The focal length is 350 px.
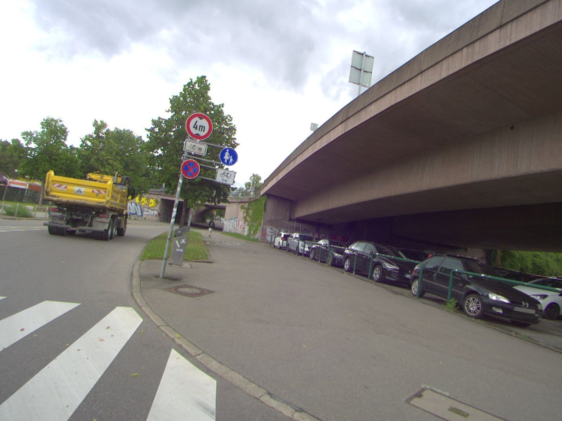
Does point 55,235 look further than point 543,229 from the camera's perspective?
No

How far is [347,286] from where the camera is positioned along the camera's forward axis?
10.4 meters

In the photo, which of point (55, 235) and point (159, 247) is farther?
point (55, 235)

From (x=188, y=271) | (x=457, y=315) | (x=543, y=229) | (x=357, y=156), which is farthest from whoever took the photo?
(x=543, y=229)

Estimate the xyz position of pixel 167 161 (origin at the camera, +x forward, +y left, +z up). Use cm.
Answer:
(1858, 607, 253)

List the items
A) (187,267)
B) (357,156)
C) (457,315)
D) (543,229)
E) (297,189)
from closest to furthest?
(457,315) → (187,267) → (357,156) → (543,229) → (297,189)

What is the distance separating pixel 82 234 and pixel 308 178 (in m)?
16.9

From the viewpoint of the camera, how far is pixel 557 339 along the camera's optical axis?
299 inches

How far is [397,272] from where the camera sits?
486 inches

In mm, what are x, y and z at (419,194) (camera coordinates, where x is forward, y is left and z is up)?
(18135, -7277, 788)

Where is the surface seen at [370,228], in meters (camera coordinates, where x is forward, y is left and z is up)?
(43.25, -11.20, -2.23)

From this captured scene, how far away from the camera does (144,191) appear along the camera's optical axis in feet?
187

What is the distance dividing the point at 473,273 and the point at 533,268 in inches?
2443

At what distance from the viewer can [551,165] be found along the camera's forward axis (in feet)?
38.3

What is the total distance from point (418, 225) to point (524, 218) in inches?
522

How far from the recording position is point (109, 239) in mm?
16855

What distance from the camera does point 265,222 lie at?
134 feet

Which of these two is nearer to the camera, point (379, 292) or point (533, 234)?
point (379, 292)

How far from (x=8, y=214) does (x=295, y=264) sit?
69.7 feet

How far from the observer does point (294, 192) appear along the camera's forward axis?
120 feet

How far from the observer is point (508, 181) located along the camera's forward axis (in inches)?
528

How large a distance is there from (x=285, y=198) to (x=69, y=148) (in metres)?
25.9

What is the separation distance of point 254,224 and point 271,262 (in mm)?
33428
